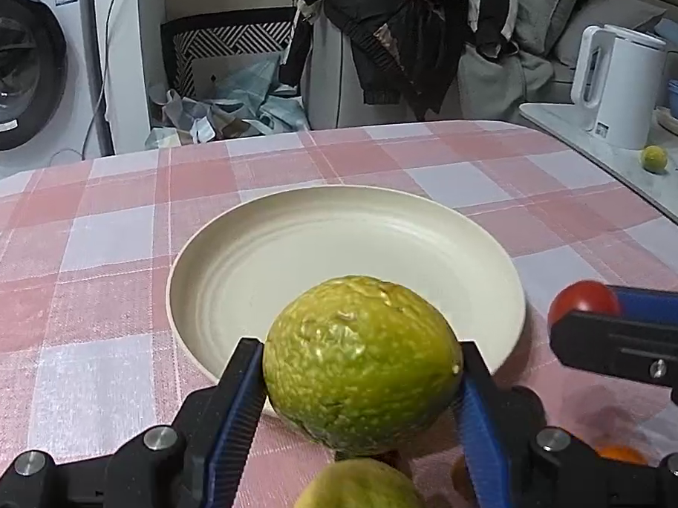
**After rotating the image 180 degrees, would the big green-yellow fruit located at (362, 364) be shown higher than the white kettle located at (622, 65)? Return JSON.**
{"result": "yes"}

**Which way should the camera pan to push the white kettle located at (622, 65) further from the centre of the view, right or left? Return JSON.**
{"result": "left"}

**With the white kettle located at (622, 65) in the right hand and the big green-yellow fruit located at (362, 364) in the left, each pinched across its width, which hand has the smaller gap between its fingers, right arm or left arm? Return JSON.**
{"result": "left arm"}

**At the same range, which of the big green-yellow fruit located at (362, 364) or the white kettle located at (622, 65) would return more points to a depth camera? Return JSON.**
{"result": "the white kettle"}

**When adding a border on one side to centre the white kettle located at (622, 65), which side is left without a border, left or right? Return JSON.**
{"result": "left"}

**If the rule is 'grab the white kettle located at (622, 65) unless it is farther from the camera than the tomato located at (590, 297)', should the white kettle located at (622, 65) be grabbed? Return JSON.**
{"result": "no"}

